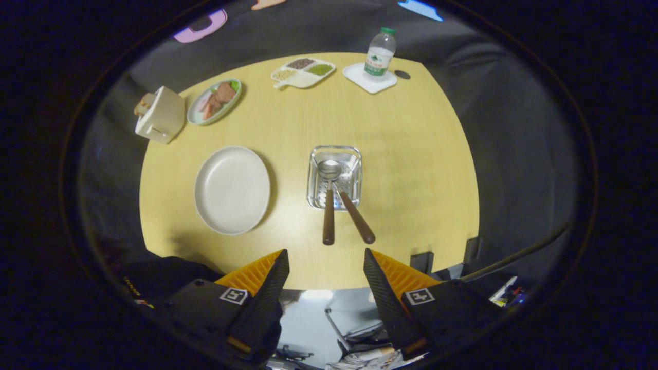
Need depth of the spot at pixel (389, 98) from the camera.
37.2 cm
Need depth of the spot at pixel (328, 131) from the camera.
35.7 cm
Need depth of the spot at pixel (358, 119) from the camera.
36.1 cm
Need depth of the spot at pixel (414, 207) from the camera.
33.2 cm
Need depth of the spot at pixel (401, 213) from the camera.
33.1 cm
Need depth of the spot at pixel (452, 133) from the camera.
35.8 cm
